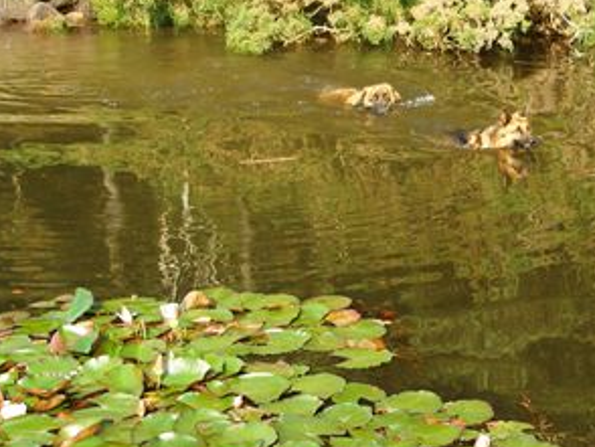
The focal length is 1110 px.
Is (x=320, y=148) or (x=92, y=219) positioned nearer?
(x=92, y=219)

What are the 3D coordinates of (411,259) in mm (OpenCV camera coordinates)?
(736, 234, 7117)

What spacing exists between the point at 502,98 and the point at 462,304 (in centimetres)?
596

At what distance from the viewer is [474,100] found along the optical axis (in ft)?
38.6

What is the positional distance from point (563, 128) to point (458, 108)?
1370 mm

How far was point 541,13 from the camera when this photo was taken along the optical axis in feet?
49.2

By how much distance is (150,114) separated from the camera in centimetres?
1145

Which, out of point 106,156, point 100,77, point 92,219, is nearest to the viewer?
point 92,219

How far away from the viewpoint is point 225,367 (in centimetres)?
543

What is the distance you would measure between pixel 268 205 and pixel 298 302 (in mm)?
2149

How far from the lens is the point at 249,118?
11.2 m

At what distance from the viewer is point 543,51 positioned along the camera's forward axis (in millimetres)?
14595

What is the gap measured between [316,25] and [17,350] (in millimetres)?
10465

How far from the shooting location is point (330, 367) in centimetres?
554

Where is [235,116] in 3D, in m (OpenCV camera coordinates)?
(-0.62, -1.09, 11.32)

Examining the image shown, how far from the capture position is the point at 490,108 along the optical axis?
1137cm

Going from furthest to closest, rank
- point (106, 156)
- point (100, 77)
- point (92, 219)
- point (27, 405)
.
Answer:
1. point (100, 77)
2. point (106, 156)
3. point (92, 219)
4. point (27, 405)

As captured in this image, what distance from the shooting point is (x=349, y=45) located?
15.2 meters

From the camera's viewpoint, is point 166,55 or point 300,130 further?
point 166,55

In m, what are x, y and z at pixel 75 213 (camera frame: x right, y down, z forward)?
(-1.61, -0.08, 8.27)

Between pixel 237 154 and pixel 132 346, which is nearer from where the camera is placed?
pixel 132 346

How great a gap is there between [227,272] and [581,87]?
21.9ft

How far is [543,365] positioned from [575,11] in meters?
9.91
